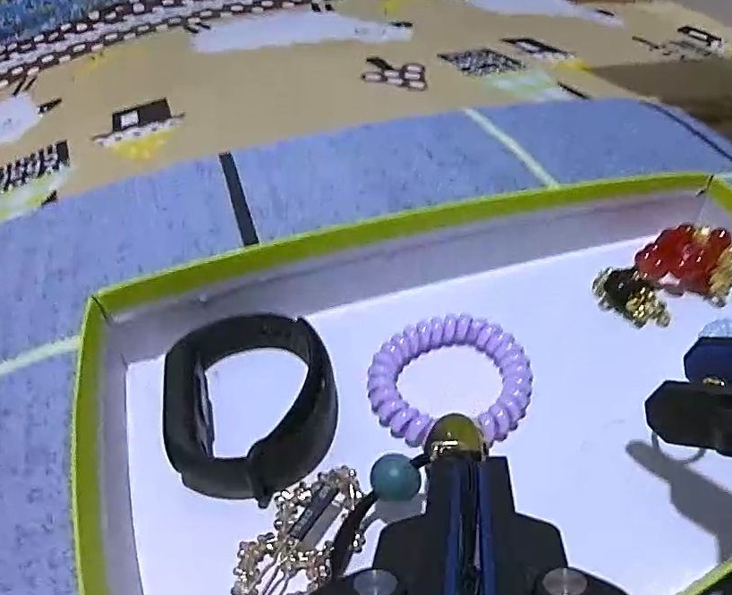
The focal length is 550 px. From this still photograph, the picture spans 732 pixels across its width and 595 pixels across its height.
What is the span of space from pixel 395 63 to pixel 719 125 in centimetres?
41.1

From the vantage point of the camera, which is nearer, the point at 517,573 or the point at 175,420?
the point at 517,573

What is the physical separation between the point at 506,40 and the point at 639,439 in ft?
2.43

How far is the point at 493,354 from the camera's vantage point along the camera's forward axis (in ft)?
0.59

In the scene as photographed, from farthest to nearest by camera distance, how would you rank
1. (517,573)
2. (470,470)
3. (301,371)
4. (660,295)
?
(660,295)
(301,371)
(470,470)
(517,573)

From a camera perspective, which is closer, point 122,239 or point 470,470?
point 470,470

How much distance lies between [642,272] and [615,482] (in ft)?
0.30

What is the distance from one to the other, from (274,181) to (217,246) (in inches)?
2.26

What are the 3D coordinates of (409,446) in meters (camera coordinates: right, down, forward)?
(0.012, 0.045, 0.160)

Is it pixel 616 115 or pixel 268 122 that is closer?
pixel 616 115

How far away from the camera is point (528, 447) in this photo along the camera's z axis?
0.516ft

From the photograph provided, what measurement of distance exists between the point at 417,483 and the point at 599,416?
0.231 ft

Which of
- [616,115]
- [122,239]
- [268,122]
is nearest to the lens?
[122,239]

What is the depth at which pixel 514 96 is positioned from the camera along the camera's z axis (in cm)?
55.3

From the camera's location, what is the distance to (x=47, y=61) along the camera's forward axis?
82.0 centimetres

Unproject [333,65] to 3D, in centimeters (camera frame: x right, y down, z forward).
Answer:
(-5.0, -29.0, 65.0)

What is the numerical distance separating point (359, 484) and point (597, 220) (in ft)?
0.50

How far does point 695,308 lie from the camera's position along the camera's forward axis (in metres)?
0.20

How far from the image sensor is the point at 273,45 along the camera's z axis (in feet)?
2.44

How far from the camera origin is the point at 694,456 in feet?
0.49

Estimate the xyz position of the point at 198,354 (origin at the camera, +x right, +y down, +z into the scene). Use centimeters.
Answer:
(-5.6, 1.8, 17.6)

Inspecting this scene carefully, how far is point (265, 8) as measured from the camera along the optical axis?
37.49 inches

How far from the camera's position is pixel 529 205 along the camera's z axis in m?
0.21
